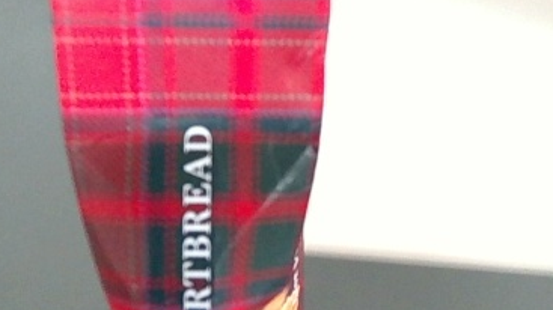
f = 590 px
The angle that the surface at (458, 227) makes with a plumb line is 89 deg.
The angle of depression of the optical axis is 75 deg.
